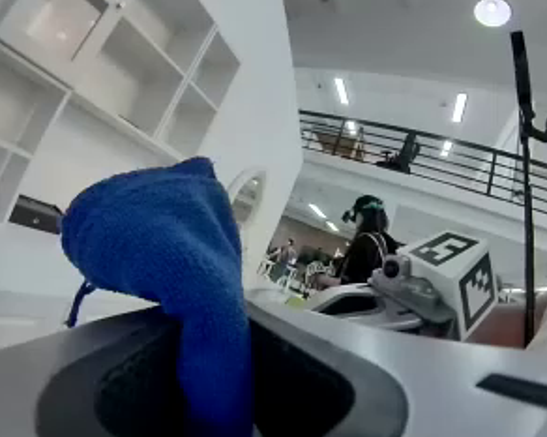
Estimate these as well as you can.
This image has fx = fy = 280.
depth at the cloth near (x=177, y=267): 0.09 m
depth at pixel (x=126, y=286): 0.09 m
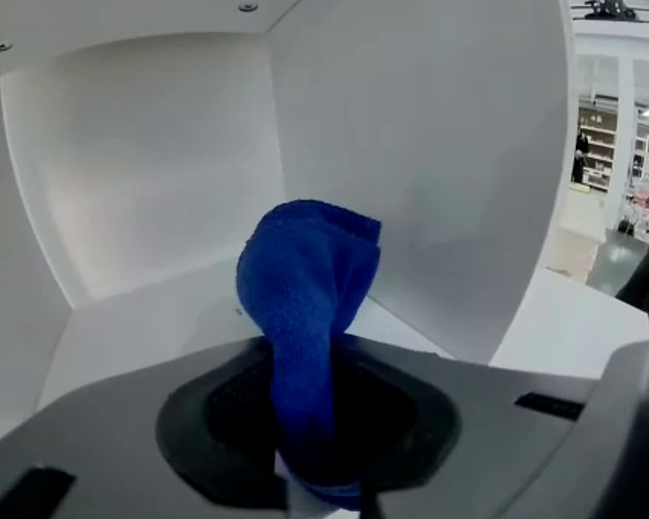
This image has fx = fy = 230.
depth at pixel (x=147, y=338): 0.15 m
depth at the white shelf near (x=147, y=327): 0.15 m
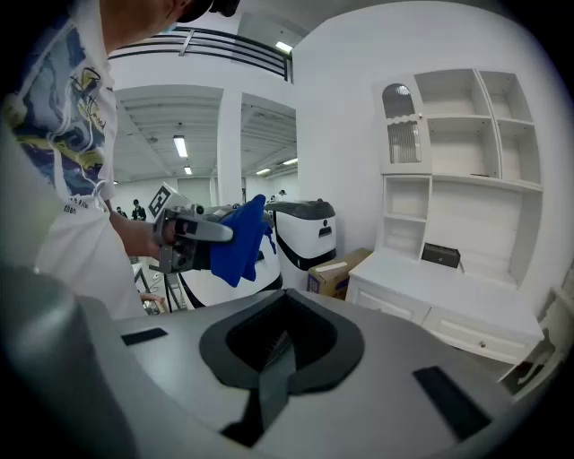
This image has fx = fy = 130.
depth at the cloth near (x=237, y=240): 0.19 m
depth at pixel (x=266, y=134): 2.54 m
